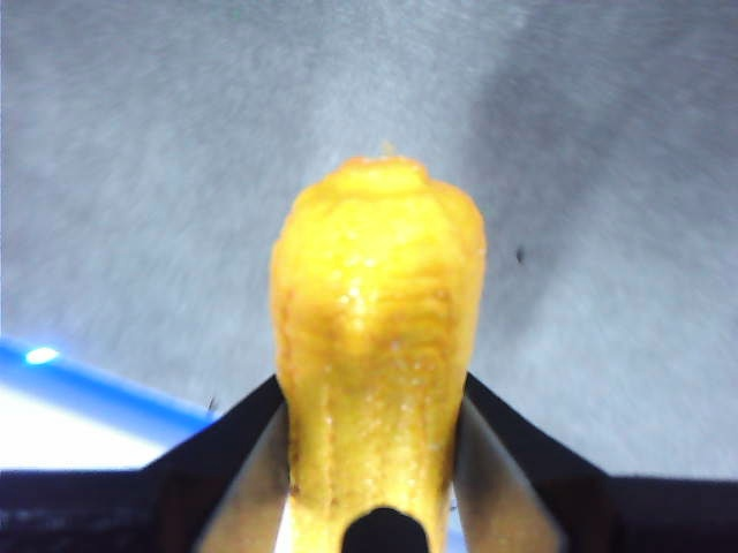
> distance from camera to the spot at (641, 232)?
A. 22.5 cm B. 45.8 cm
A. 22.5 cm
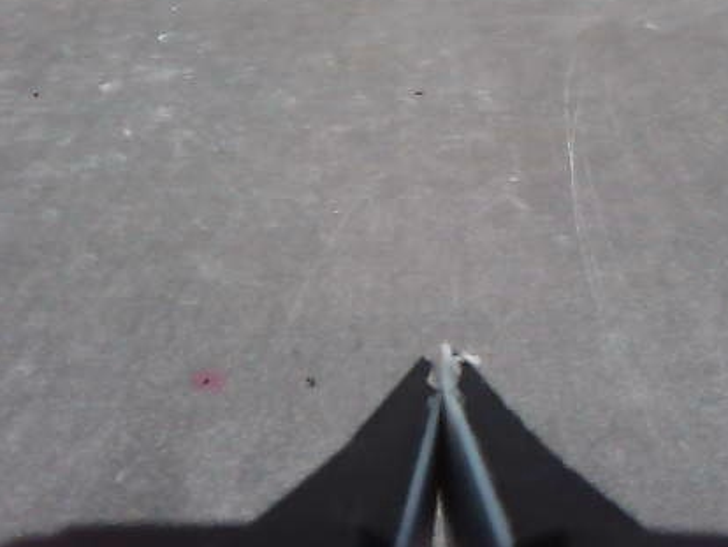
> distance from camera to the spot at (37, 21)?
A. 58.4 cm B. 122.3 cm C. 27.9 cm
A. 58.4 cm
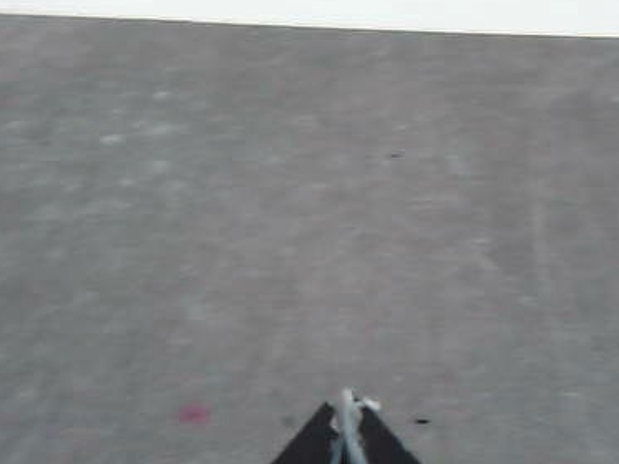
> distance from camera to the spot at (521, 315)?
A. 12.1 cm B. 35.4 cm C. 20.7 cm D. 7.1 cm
B. 35.4 cm
